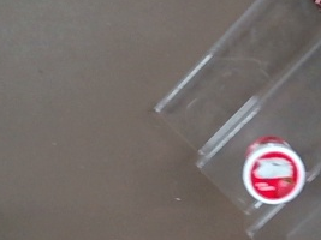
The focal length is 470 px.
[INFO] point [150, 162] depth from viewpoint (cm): 60.3
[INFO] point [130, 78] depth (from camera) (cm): 59.8
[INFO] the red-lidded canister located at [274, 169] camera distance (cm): 40.5
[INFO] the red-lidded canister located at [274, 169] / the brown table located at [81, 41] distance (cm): 31.2
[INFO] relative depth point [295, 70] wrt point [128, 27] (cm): -11.3
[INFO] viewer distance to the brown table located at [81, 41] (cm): 60.5
